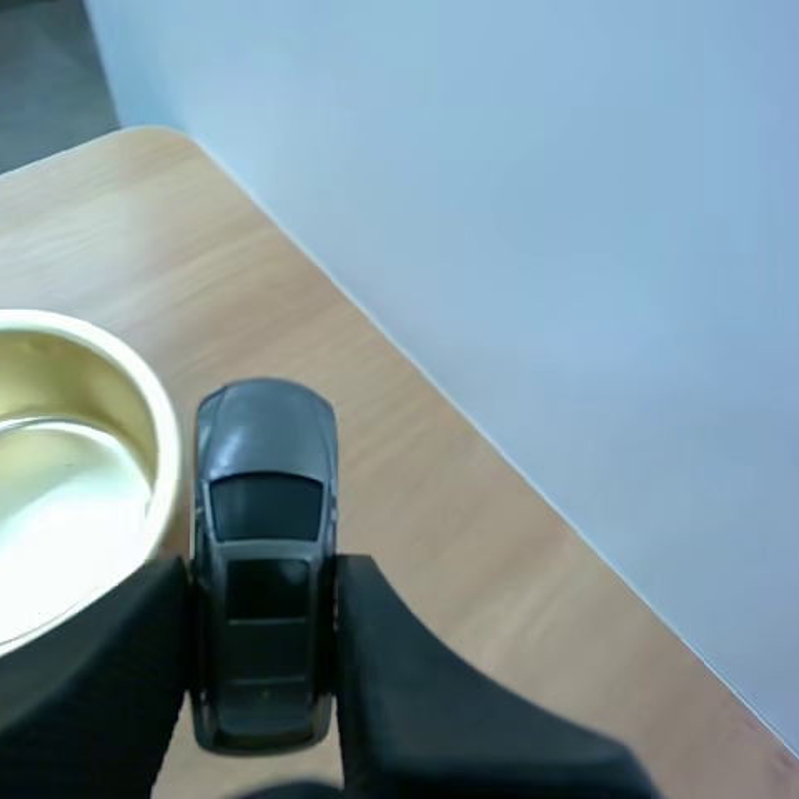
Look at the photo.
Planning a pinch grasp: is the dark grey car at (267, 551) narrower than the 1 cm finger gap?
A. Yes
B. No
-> B
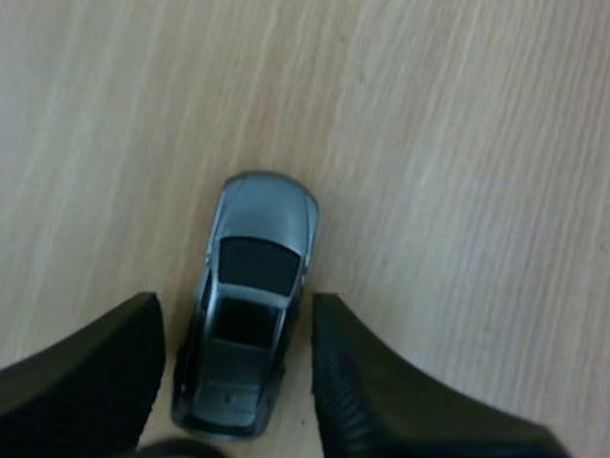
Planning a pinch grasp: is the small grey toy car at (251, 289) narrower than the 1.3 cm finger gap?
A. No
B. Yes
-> A
